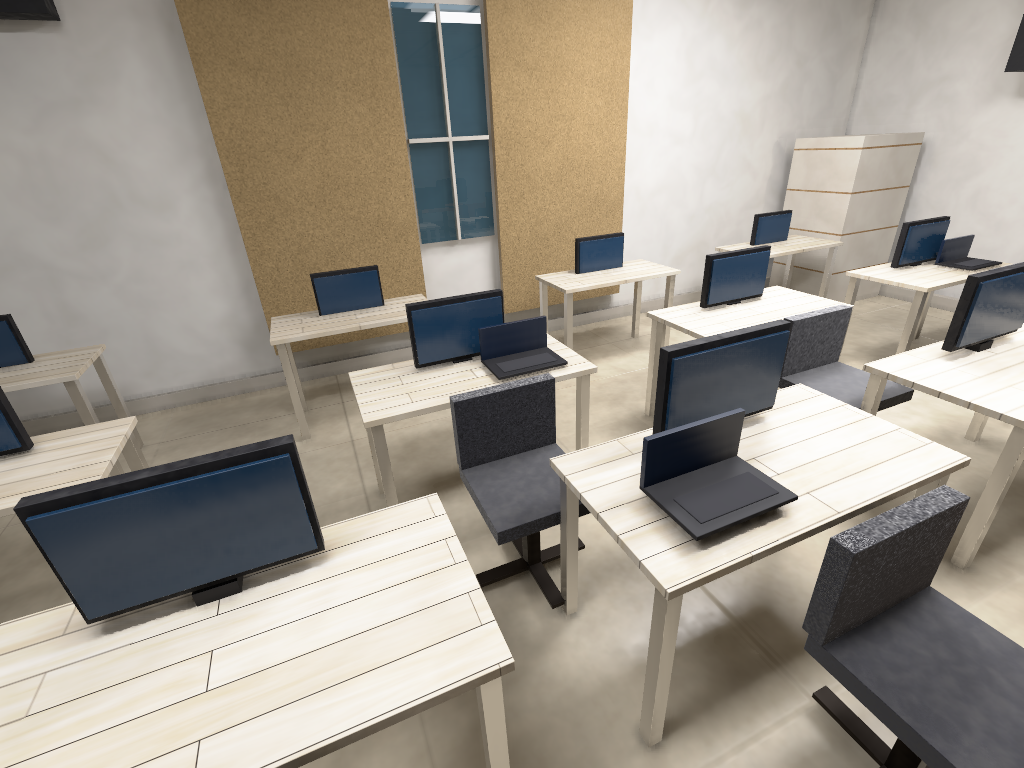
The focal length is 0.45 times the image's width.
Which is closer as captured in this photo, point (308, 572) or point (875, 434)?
point (308, 572)

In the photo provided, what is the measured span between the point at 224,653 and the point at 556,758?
103.8cm

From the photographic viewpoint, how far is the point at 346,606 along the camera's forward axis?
1169mm

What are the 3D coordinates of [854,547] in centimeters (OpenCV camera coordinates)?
(79.2, 37.8, 112.4)

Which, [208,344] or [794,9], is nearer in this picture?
[208,344]

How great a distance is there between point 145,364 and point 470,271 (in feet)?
8.537

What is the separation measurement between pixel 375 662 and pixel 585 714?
92.1cm

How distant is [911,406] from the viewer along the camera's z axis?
3.228 m

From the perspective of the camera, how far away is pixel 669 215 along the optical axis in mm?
4922

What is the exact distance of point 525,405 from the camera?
2005 mm

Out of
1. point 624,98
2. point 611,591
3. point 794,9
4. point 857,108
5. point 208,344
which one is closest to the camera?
point 611,591

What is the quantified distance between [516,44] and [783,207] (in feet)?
10.975

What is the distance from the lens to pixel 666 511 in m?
1.338

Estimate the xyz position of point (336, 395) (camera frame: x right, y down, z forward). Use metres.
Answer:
(-1.377, 0.090, 3.814)

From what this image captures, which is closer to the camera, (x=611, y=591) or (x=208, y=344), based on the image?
(x=611, y=591)

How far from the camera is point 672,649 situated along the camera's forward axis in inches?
52.03

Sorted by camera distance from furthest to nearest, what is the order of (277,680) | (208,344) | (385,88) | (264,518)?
1. (208,344)
2. (385,88)
3. (264,518)
4. (277,680)

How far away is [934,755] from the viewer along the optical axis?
1.036 meters

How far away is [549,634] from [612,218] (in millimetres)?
3741

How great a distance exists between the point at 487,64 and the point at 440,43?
377 mm

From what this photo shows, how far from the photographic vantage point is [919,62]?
4.671 m

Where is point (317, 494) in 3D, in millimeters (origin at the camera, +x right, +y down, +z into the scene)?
(-1086, 617, 2713)

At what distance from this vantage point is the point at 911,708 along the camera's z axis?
1.105 m
